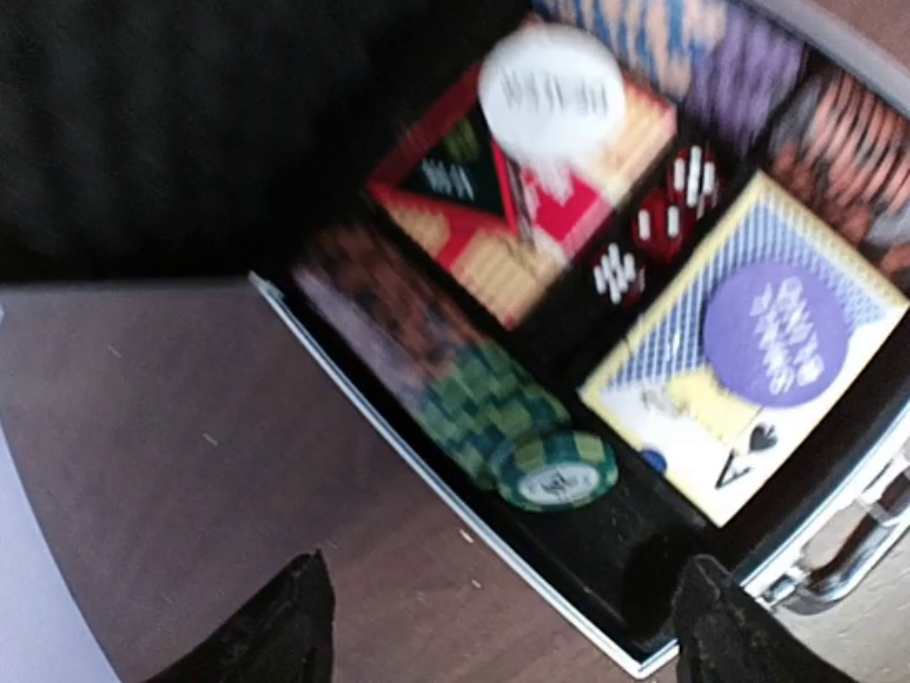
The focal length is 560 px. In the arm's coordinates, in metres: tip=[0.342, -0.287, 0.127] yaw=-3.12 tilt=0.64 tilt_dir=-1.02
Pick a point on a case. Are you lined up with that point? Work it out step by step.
Case: pixel (603, 561)
Where the gripper would land if lowered straight down: (601, 488)
Offset right in the image ≈ -0.001 m
Offset up in the image ≈ -0.029 m
Image right, in the arm's axes = (cos(yaw), sin(yaw)) = (cos(-3.12), sin(-3.12)) = (-1.000, -0.022)
Image up, in the arm's axes = (-sin(yaw), cos(yaw)) = (0.022, -1.000)
Move = offset right * image right + offset up * image up = -0.001 * (-1.000, -0.022) + (-0.029) * (0.022, -1.000) = (0.000, 0.029) m
Target = tip + move = (0.342, -0.287) + (0.000, 0.029) = (0.342, -0.258) m
Length of the move = sqrt(0.000^2 + 0.029^2) = 0.029 m
Lined up (within 0.02 m)? 0.029 >= 0.02, so no
